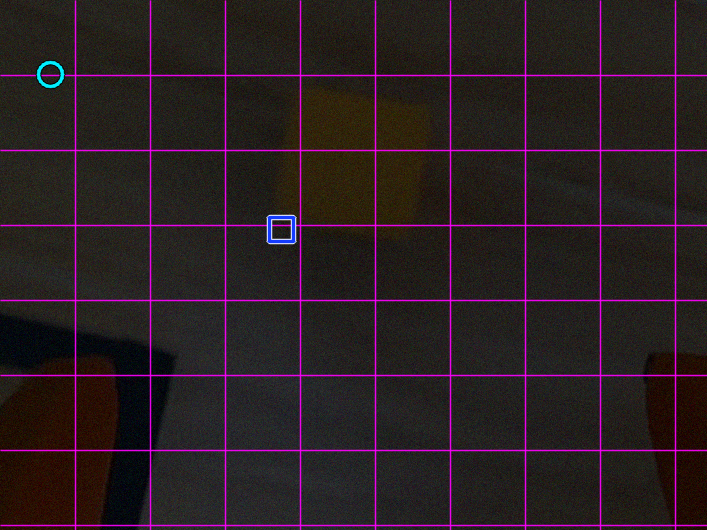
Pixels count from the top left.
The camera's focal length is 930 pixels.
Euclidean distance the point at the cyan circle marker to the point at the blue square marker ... 9 cm
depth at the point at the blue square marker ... 31 cm
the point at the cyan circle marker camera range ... 31 cm
